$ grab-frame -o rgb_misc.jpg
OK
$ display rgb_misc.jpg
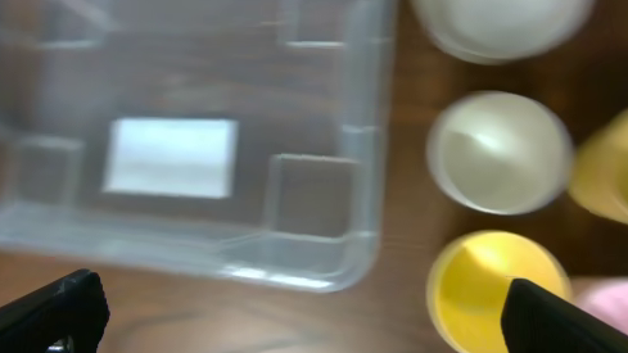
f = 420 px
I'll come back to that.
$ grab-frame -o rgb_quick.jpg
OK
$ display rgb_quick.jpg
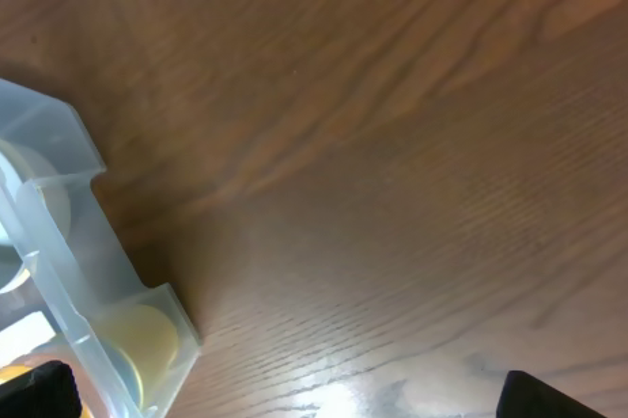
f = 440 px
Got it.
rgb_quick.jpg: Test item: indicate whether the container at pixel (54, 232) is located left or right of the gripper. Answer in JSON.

{"answer": "left"}

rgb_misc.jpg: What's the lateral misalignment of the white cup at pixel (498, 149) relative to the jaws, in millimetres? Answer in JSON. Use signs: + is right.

{"right_mm": 157}

